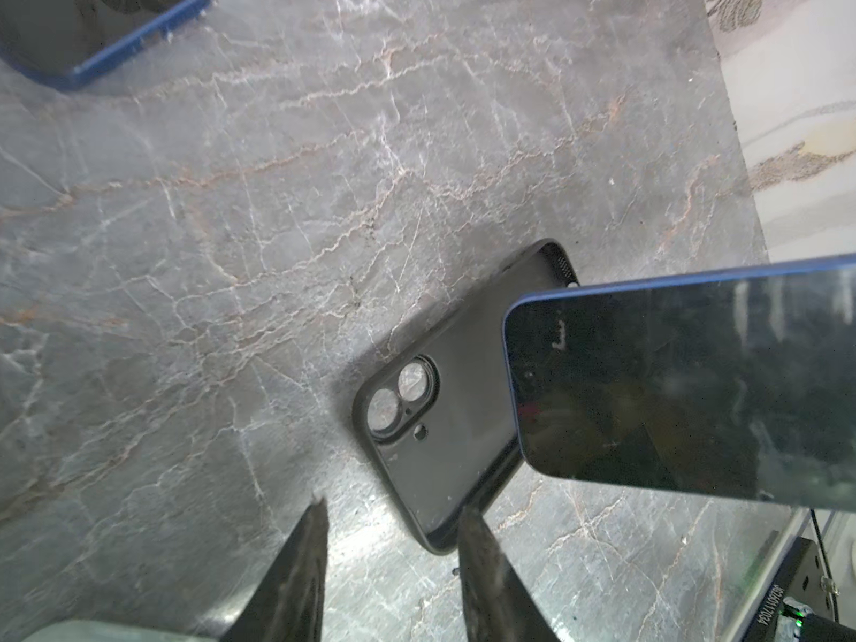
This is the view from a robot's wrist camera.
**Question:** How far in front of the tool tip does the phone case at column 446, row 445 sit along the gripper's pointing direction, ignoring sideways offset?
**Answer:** 5.5 centimeters

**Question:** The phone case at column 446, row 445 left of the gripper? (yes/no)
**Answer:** no

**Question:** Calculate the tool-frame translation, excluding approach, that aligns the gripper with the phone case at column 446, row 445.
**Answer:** 2.5 centimeters to the right / 3.0 centimeters down

